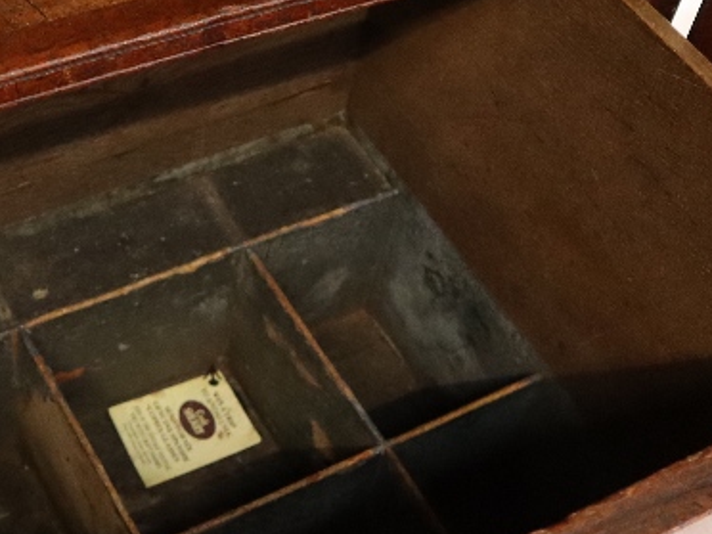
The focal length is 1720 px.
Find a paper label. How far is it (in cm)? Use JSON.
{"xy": [182, 427], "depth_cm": 94.1}
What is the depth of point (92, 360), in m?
0.913
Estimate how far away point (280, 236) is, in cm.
90.2
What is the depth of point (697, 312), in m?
0.761
